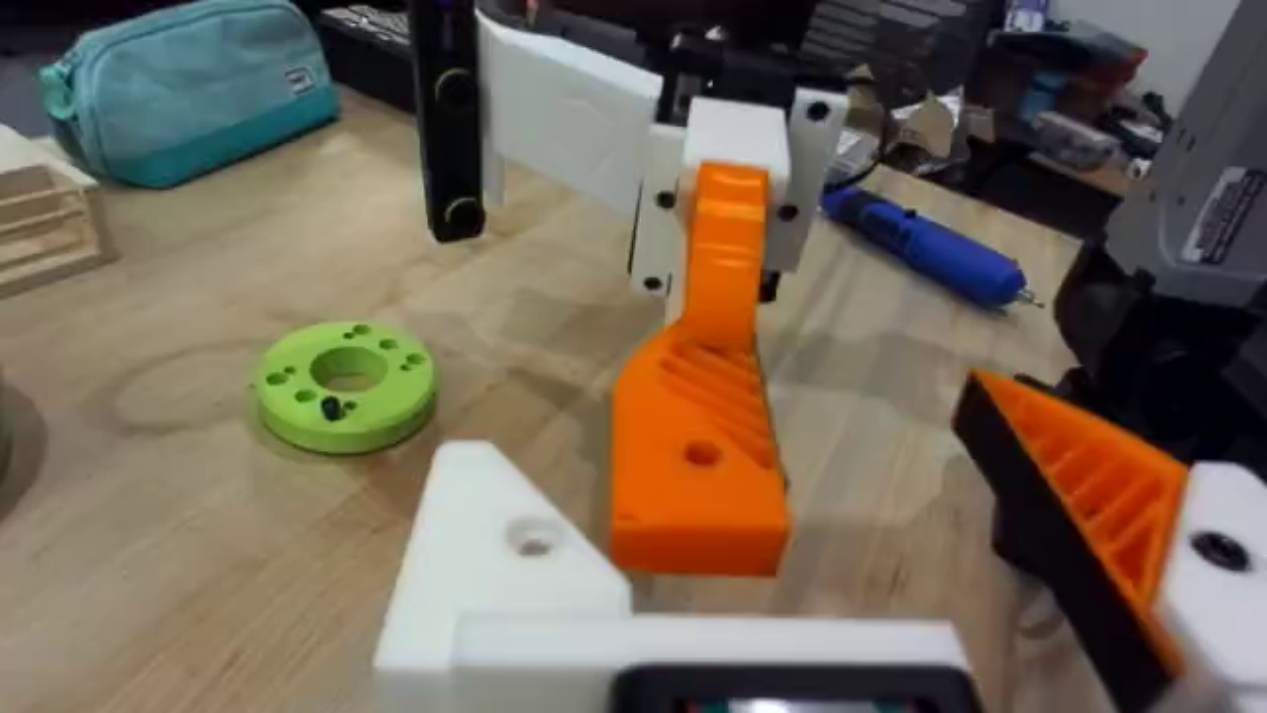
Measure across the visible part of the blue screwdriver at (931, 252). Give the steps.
Actual span ≈ 4.4 cm
Edges: (922, 272), (944, 228)
Apparent span = √((944 - 922)² + (272 - 228)²) = 49 px
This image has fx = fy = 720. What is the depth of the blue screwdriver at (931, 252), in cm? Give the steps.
Depth = focal length · actual span / apparent span = 720 · 4.4 / 49 = 64.7 cm
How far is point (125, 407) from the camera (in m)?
0.351
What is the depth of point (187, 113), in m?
0.510
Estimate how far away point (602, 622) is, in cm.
11.7
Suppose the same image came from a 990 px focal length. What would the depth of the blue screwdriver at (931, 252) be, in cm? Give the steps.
Depth = focal length · actual span / apparent span = 990 · 4.4 / 49 = 88.9 cm
